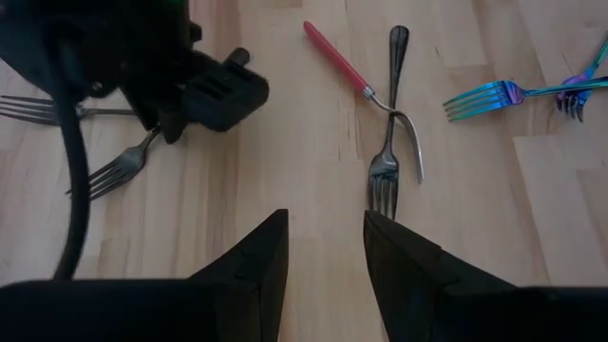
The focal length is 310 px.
Along the approach direction, how far is the blue-cyan fork at pixel column 499, row 94 past the fingertips? Answer: 0.182 metres in the pointing direction.
For alignment with the blue-cyan fork at pixel column 499, row 94, how much vertical motion in the tool frame does the gripper need? Answer: A correction of 0.029 metres up.
what sideways move puts the gripper in line with the dark fork at pixel column 383, row 180? Answer: 0.057 metres to the right, more or less.
